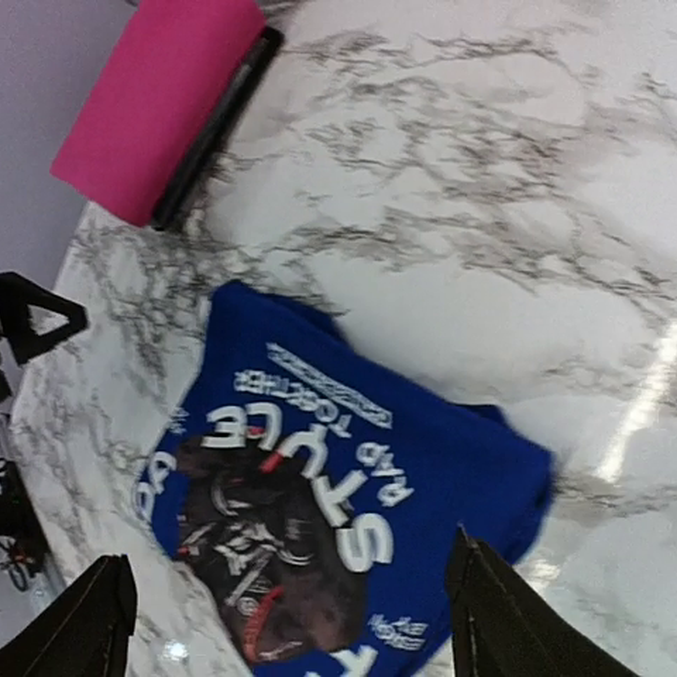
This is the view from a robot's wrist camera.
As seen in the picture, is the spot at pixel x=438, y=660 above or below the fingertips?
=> Below.
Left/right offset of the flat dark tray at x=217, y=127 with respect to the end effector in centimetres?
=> 5.4 cm left.
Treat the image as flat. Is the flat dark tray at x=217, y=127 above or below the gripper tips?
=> Above.
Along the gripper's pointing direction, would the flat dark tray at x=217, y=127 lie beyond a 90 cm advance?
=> No.
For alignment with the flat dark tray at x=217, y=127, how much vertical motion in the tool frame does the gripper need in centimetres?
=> 7.6 cm up.
